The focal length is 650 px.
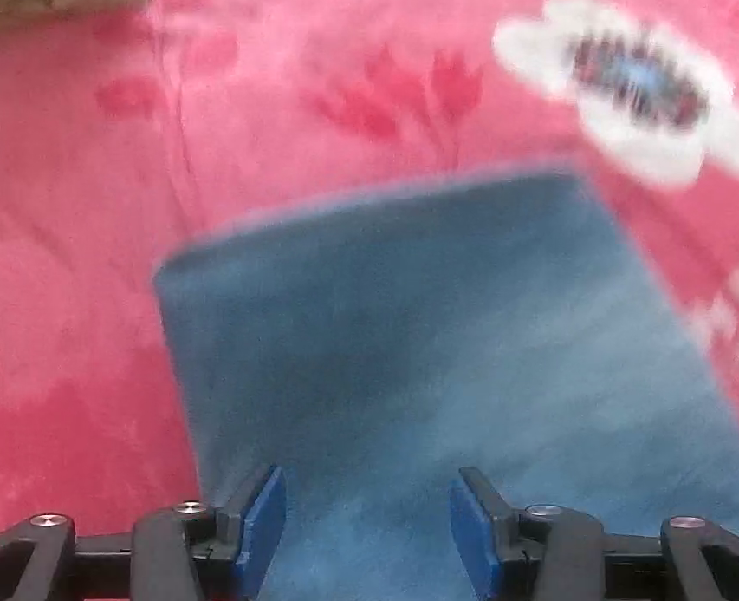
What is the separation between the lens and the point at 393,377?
240 millimetres

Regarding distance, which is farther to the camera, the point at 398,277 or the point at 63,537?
the point at 398,277

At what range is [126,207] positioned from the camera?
0.33m

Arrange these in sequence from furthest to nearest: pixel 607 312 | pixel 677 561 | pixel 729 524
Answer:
1. pixel 607 312
2. pixel 729 524
3. pixel 677 561

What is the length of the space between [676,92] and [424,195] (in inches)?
12.36

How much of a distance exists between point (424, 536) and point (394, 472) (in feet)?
0.08

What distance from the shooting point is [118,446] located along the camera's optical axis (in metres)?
0.26

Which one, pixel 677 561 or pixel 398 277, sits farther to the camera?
pixel 398 277

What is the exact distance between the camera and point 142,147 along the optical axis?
0.36 meters

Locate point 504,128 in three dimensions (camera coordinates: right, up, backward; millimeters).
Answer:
(87, 111, -405)

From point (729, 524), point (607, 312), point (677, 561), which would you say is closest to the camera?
point (677, 561)

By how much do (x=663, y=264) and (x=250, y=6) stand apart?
13.79 inches

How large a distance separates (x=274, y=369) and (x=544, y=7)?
443mm

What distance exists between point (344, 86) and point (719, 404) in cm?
29.6

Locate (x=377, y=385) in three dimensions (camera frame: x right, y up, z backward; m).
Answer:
(0.003, -0.031, -0.237)

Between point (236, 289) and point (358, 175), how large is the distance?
0.15 m

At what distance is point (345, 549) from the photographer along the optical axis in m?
0.20

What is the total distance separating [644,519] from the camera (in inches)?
8.63

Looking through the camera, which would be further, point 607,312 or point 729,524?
point 607,312

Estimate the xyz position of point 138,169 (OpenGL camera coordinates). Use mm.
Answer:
(-131, 75, -349)

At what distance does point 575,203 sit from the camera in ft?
1.06

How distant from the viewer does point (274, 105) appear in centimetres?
39.4

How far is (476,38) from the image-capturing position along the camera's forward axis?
0.47 m
